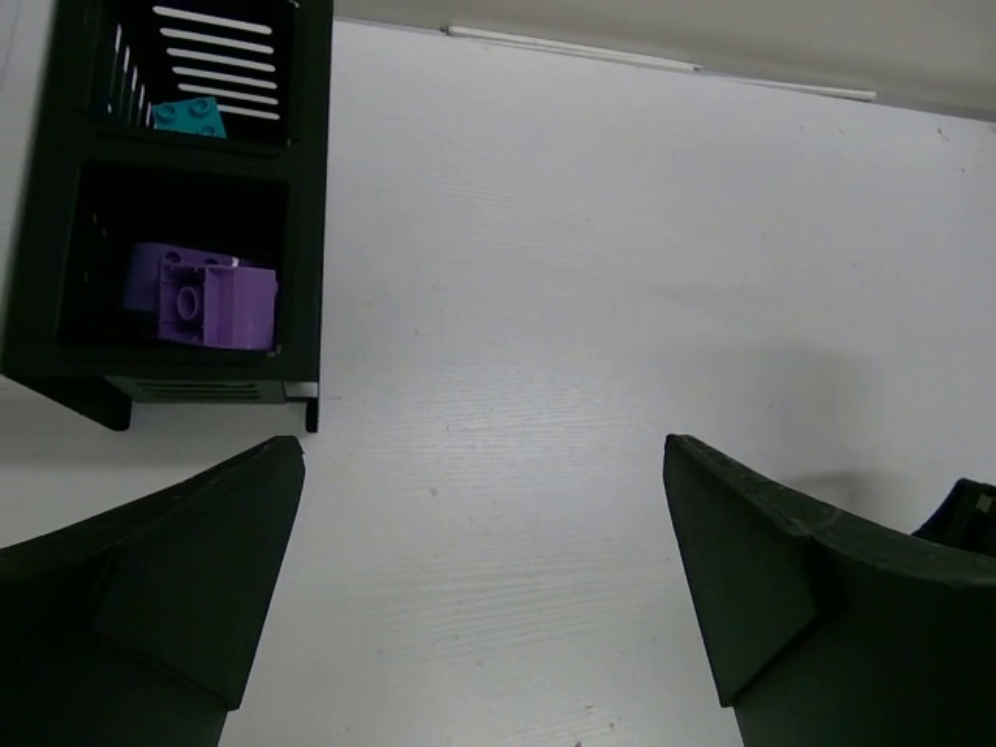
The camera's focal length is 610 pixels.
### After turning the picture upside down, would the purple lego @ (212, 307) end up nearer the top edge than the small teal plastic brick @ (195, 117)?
yes

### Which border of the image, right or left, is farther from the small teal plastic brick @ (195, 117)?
right

